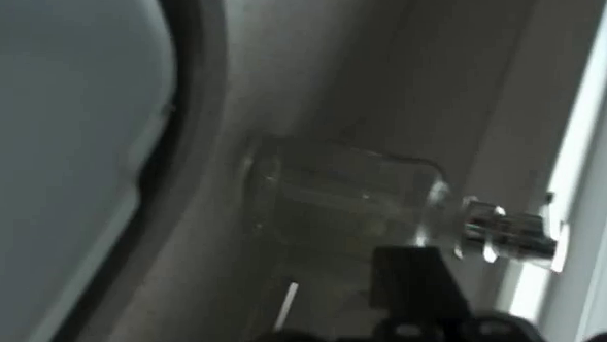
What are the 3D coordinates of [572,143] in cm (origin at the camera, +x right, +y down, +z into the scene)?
(20.6, -2.0, 59.5)

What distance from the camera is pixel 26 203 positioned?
423 mm

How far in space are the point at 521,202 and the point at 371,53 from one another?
205 millimetres

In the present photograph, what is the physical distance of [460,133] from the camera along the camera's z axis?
0.604 meters

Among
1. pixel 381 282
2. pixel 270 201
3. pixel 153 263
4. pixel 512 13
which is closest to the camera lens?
pixel 381 282

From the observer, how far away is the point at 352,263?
1.628ft

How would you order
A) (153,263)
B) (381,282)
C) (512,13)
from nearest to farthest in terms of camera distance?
(381,282) → (153,263) → (512,13)

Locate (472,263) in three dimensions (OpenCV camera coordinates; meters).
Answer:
(0.105, 0.058, 0.474)

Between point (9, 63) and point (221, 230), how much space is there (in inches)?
6.87

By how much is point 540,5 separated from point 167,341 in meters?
0.430

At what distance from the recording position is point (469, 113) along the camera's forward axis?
616 millimetres

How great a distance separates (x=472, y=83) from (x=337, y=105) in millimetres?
114

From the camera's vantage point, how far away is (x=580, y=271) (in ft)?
1.962

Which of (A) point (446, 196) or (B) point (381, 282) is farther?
(A) point (446, 196)

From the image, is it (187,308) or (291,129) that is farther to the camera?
(291,129)

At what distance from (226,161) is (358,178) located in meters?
0.084

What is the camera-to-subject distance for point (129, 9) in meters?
0.422

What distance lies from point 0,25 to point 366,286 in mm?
292

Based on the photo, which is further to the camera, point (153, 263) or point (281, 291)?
point (281, 291)

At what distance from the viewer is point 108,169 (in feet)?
1.411

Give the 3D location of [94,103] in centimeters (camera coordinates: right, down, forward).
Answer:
(-12.8, -4.1, 45.8)

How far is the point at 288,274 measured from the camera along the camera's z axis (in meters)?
0.521

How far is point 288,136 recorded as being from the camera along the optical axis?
0.512m
